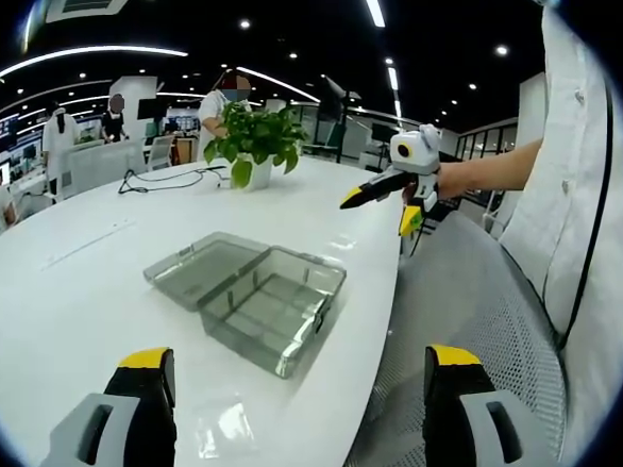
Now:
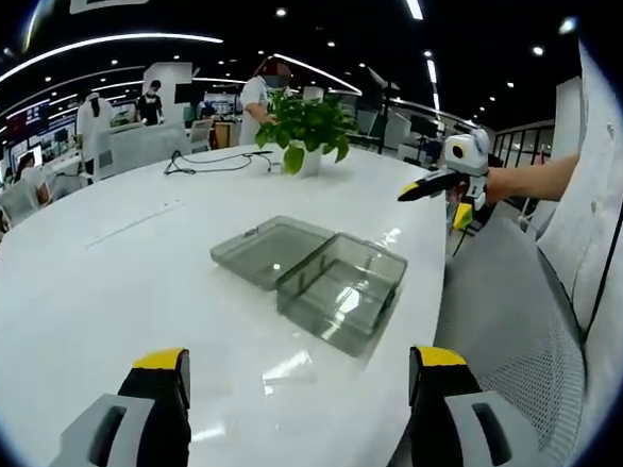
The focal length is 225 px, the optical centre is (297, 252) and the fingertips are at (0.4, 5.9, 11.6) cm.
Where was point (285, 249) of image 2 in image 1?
[217, 267]
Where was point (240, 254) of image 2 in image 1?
[174, 274]
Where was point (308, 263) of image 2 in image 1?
[236, 280]
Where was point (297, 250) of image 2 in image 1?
[228, 267]
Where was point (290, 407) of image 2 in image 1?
[221, 434]
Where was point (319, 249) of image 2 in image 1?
[249, 265]
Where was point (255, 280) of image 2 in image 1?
[181, 301]
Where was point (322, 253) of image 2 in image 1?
[254, 269]
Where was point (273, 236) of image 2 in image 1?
[210, 254]
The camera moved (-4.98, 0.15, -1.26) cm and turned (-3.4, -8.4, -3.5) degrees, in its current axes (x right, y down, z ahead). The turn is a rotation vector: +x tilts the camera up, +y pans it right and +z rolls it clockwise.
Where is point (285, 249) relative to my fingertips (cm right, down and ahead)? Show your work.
Match in image 1: (217, 267)
Lens distortion: too large to triangulate
Estimated depth ≈ 33.0 cm
Right of the camera = (x − centre x) × depth / focal length = (285 − 297) × 33.0 / 225 = -1.8 cm
Down from the camera = (y − centre y) × depth / focal length = (249 − 252) × 33.0 / 225 = -0.4 cm
From the fingertips = (right, down, depth) − fingertips = (-1.8, -0.4, 33.0) − (0.4, 5.9, 11.6) = (-2.2, -6.3, 21.4) cm
Between the fingers? no
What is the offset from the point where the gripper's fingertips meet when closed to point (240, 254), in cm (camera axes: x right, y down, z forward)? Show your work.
Match in image 1: (174, 274)
Lens distortion: too large to triangulate
Estimated depth ≈ 30.8 cm
Right of the camera ≈ -7.9 cm
Down from the camera ≈ 0.4 cm
From the fingertips = (right, down, depth) − fingertips = (-7.9, 0.4, 30.8) − (0.4, 5.9, 11.6) = (-8.3, -5.5, 19.2) cm
Between the fingers? no
